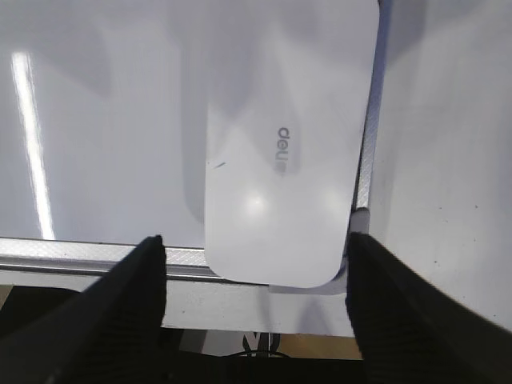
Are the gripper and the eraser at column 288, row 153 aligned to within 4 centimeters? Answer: Yes
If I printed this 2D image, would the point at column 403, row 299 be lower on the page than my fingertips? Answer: Yes.
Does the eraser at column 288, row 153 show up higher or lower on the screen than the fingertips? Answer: In the photo, the eraser at column 288, row 153 appears higher than the fingertips.
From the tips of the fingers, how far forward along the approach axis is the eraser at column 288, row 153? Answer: Looks like 4.4 centimeters.
